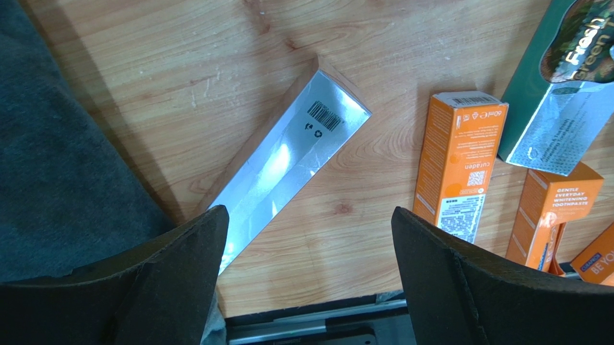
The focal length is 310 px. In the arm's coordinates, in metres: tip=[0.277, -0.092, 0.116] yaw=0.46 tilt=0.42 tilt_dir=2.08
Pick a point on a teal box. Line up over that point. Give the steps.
Teal box: pixel (559, 113)
Going straight down, the gripper lands at: (312, 172)
Offset right in the image ≈ 0.150 m
Offset up in the image ≈ 0.035 m
Image right, in the arm's axes = (cos(yaw), sin(yaw)) = (cos(0.46), sin(0.46)) = (0.896, 0.444)
Image up, in the arm's axes = (-sin(yaw), cos(yaw)) = (-0.444, 0.896)
Move = offset right · image right + offset up · image up = 0.150 · (0.896, 0.444) + 0.035 · (-0.444, 0.896) = (0.119, 0.098) m
Goal = tip + move = (0.277, -0.092) + (0.119, 0.098) = (0.396, 0.006) m
Distance to move = √(0.119² + 0.098²) = 0.154 m
Lined up to begin with (within 0.02 m)? 0.154 ≥ 0.02, so no
